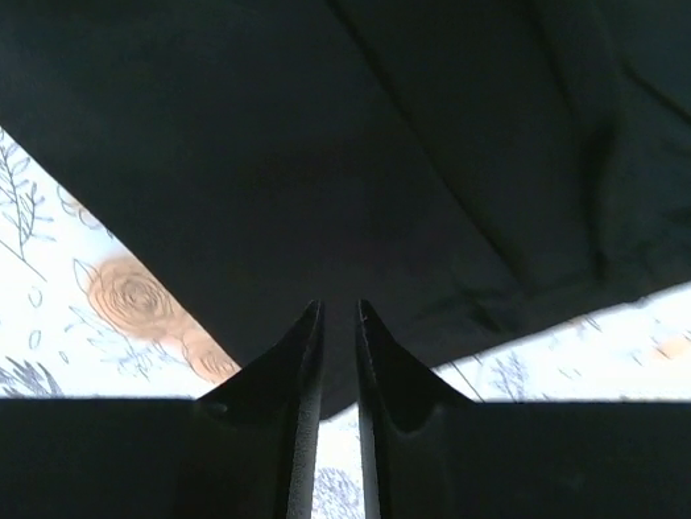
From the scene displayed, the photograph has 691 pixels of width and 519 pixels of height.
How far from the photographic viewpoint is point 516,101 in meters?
0.145

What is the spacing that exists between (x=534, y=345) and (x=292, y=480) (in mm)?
149

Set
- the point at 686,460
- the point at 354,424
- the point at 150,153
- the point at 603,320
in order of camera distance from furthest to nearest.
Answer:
the point at 354,424, the point at 603,320, the point at 150,153, the point at 686,460

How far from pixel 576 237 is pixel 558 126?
40mm

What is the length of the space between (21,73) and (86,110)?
0.020 metres

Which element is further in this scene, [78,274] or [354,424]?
[354,424]

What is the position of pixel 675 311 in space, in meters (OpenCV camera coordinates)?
(0.118, 0.018, 0.185)

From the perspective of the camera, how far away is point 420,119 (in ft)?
0.492

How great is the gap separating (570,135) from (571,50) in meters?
0.025

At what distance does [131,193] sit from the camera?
17.1cm

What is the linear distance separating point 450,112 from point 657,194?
0.068 meters

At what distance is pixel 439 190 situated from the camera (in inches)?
6.40

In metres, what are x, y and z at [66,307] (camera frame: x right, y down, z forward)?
(-0.110, 0.019, 0.204)

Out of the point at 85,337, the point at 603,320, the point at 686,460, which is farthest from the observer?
the point at 85,337

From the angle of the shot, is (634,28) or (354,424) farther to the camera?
(354,424)

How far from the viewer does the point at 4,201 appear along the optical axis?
0.580 feet

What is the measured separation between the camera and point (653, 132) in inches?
5.75

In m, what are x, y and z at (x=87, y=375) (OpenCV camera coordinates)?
(-0.113, 0.051, 0.226)

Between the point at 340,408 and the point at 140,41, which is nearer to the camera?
the point at 140,41

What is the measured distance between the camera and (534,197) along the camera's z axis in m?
0.162

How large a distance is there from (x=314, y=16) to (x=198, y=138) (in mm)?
51

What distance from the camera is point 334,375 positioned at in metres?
0.213

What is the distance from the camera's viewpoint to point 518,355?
203 millimetres
